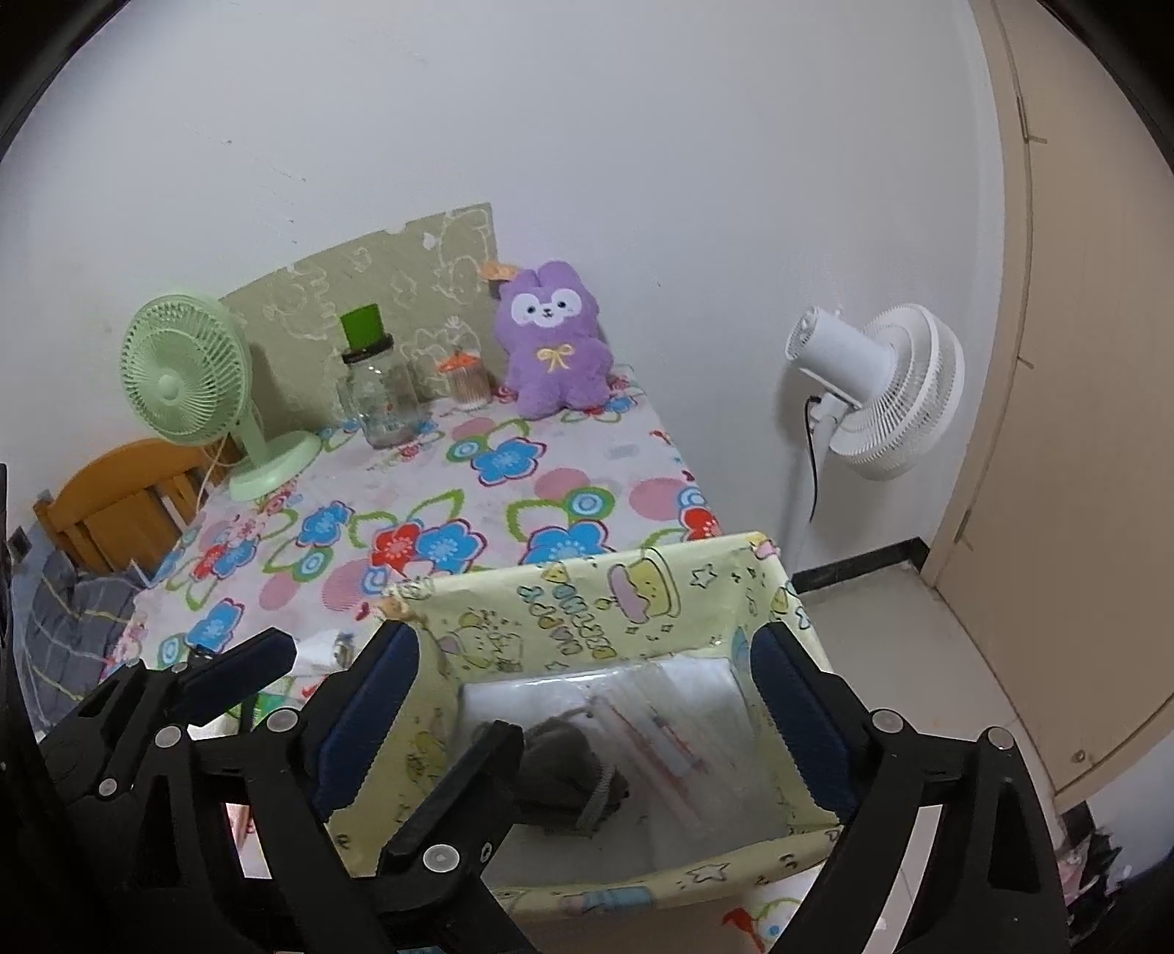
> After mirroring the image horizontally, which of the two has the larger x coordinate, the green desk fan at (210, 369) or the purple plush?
the green desk fan
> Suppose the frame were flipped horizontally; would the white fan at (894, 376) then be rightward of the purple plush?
no
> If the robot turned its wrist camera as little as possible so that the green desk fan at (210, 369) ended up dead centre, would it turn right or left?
left
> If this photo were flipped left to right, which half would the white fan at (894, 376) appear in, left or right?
left
